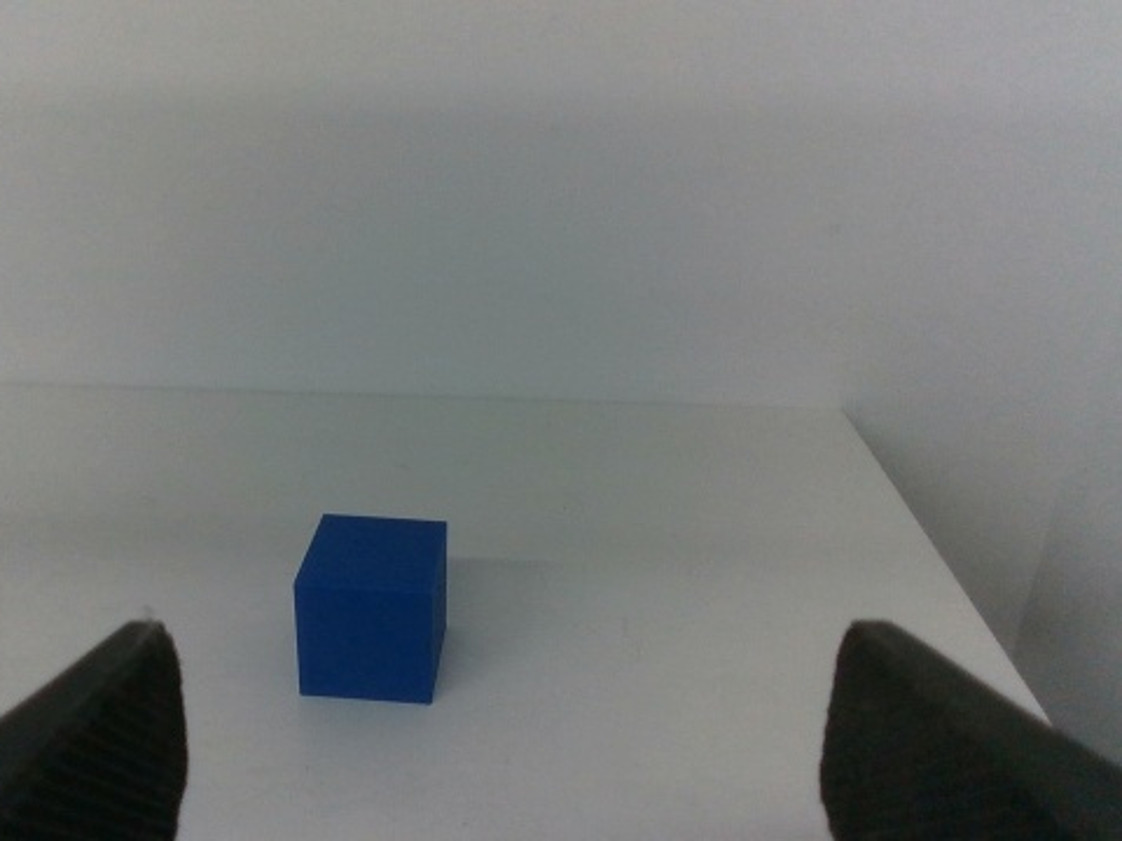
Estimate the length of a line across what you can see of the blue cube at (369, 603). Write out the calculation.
True size ≈ 6.9 cm
Endpoints: (364, 698), (375, 517)
Apparent size = √((375 − 364)² + (698 − 517)²) = 181 px
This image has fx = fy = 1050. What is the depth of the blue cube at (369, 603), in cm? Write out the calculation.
Depth = focal length × true size / apparent size = 1050 × 6.9 / 181 = 40.0 cm
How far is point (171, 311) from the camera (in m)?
0.646
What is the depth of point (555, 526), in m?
0.517
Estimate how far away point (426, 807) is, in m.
0.350
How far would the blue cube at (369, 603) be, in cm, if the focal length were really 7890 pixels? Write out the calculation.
Depth = focal length × true size / apparent size = 7890 × 6.9 / 181 = 300.8 cm
